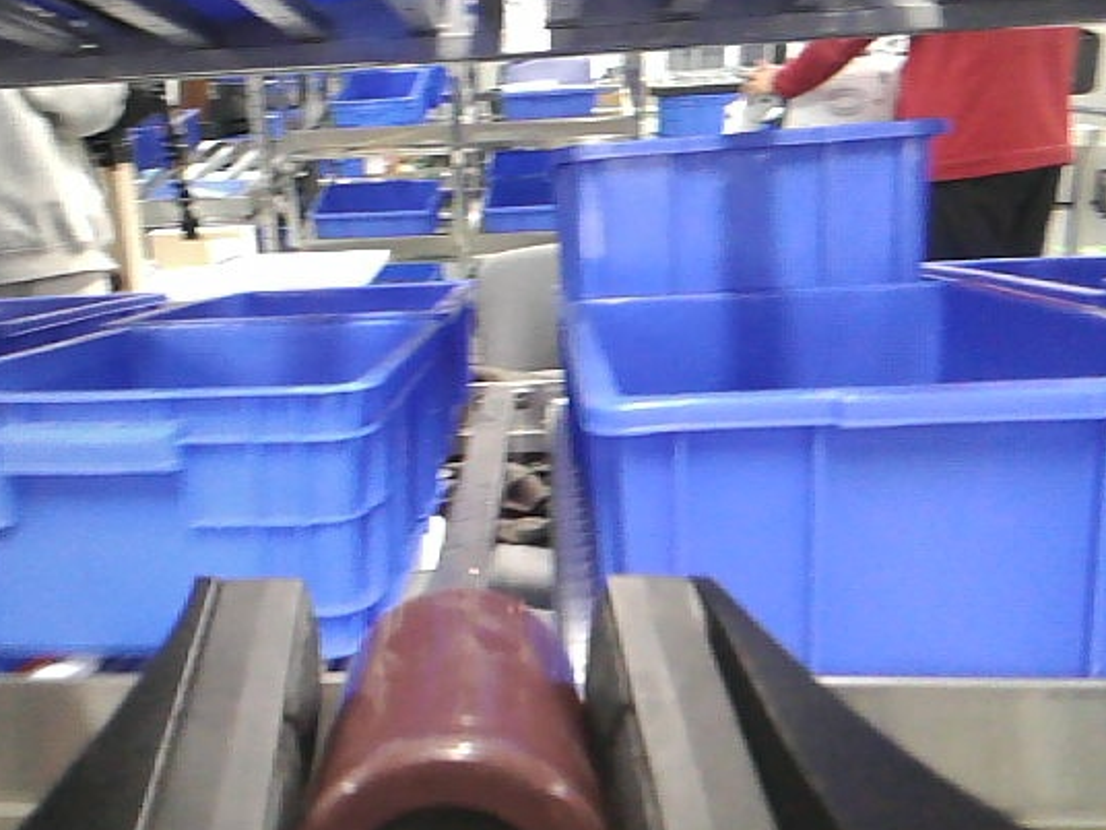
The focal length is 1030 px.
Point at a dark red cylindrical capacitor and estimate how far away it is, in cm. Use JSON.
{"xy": [465, 738], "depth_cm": 9.5}
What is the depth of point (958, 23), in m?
1.073
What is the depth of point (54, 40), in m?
1.076
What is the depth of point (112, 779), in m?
0.083
